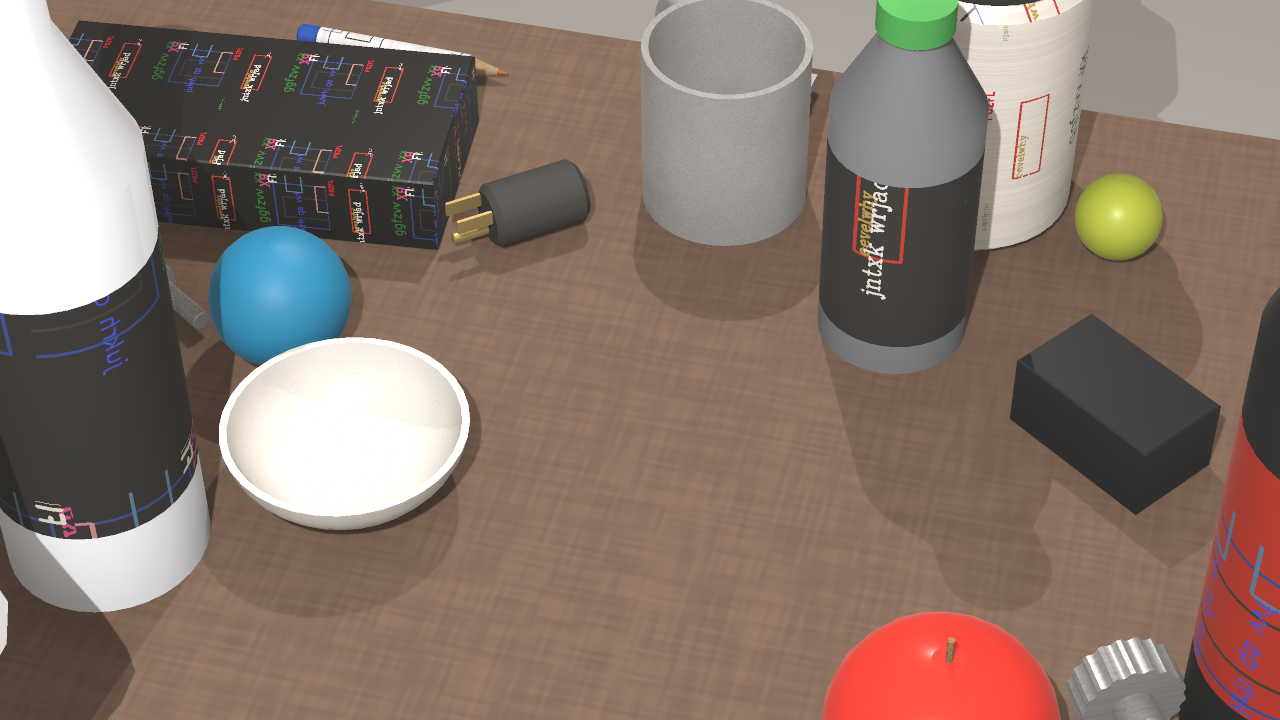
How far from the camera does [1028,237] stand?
1.117 metres

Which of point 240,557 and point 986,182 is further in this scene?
point 986,182

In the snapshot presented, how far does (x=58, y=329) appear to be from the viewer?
2.897 feet

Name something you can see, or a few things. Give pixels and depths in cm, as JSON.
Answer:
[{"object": "block", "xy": [1114, 413], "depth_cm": 100.5}, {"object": "bottle", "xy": [902, 193], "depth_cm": 100.3}]

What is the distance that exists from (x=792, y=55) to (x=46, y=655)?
1.297 ft

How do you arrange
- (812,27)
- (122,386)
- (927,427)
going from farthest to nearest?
(812,27) > (927,427) > (122,386)

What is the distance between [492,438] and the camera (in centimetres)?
104.4

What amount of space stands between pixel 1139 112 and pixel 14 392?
1.508m

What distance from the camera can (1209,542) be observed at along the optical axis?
1.003 m

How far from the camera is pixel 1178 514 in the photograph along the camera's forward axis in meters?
1.013

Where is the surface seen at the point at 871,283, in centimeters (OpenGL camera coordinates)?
(9.0, 3.0, -103.8)

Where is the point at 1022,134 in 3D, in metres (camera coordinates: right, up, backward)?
(0.154, 0.091, -1.073)

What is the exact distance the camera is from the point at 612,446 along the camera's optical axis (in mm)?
1041

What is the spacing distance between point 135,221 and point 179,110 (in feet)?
0.858

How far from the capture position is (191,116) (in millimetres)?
1130

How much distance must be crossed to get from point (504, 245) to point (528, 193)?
0.081ft

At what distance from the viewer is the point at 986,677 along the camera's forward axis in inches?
34.02
